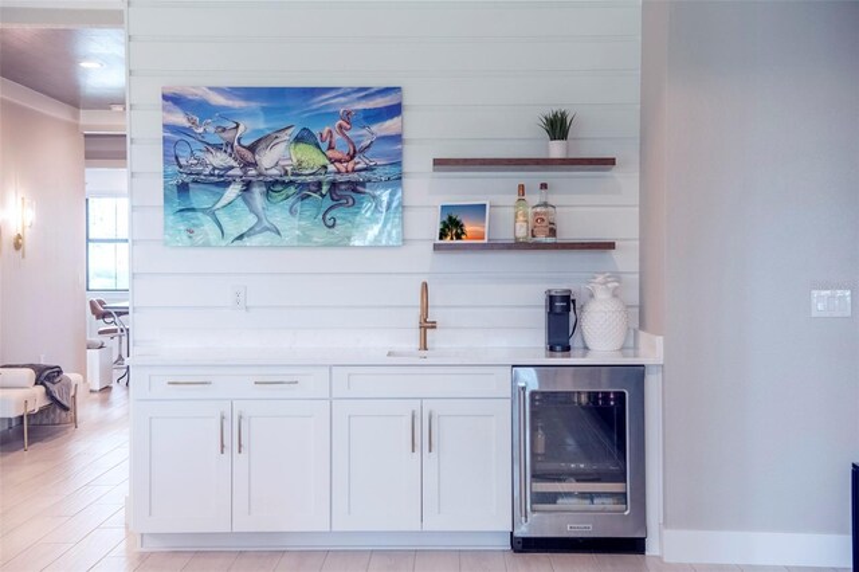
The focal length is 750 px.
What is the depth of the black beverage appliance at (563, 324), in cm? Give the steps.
Opposite edges: (561, 288), (562, 352)
Real size ≈ 29.4 cm
Apparent size = sqrt((562 - 561)^2 + (352 - 288)^2) = 64 px
Depth = focal length * real size / apparent size = 750 * 29.4 / 64 = 344.5 cm
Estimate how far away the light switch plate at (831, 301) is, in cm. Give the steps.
Opposite edges: (810, 303), (851, 303)
Real size ≈ 17.2 cm
Apparent size = 851 - 810 = 41 px
Depth = focal length * real size / apparent size = 750 * 17.2 / 41 = 314.6 cm
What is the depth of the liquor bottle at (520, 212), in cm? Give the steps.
Opposite edges: (522, 183), (522, 242)
Real size ≈ 27.8 cm
Apparent size = 242 - 183 = 59 px
Depth = focal length * real size / apparent size = 750 * 27.8 / 59 = 353.4 cm
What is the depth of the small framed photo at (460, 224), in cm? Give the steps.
Opposite edges: (438, 223), (488, 222)
Real size ≈ 24.1 cm
Apparent size = sqrt((488 - 438)^2 + (223 - 222)^2) = 50 px
Depth = focal length * real size / apparent size = 750 * 24.1 / 50 = 361.5 cm
